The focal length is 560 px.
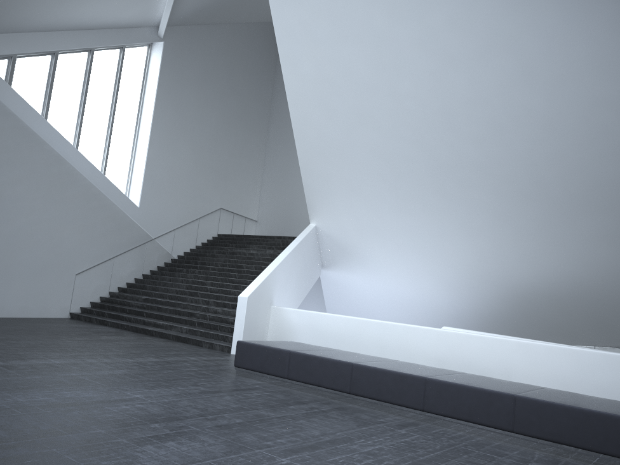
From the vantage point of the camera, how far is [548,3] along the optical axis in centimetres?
876

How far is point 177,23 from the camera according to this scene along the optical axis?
20.0 meters

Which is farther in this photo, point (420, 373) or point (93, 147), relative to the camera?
point (93, 147)

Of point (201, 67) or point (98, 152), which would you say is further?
point (201, 67)

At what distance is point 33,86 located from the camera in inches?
607

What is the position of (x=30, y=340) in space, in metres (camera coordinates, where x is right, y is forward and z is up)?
(-5.31, 10.71, -2.05)

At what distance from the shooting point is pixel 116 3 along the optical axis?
51.3ft

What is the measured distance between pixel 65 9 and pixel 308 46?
21.5 ft

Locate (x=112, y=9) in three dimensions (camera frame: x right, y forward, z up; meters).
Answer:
(-5.56, 15.87, 6.29)

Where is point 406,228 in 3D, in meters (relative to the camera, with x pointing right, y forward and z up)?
(2.59, 15.05, 0.11)

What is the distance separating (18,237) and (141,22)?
26.1 feet

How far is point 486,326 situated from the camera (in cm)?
1574

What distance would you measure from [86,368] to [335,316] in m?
6.01

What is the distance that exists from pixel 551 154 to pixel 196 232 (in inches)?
582

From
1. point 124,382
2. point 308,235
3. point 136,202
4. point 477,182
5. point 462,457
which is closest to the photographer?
point 462,457

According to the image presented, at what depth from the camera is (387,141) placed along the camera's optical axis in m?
13.3

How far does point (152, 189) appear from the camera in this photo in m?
19.5

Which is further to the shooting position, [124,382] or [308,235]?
[308,235]

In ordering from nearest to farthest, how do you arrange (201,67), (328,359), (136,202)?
(328,359) < (136,202) < (201,67)

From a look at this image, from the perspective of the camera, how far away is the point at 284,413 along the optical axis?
6.85 m

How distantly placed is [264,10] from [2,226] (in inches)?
594

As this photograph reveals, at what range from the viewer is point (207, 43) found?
22.0m

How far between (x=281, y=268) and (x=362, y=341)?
10.9ft
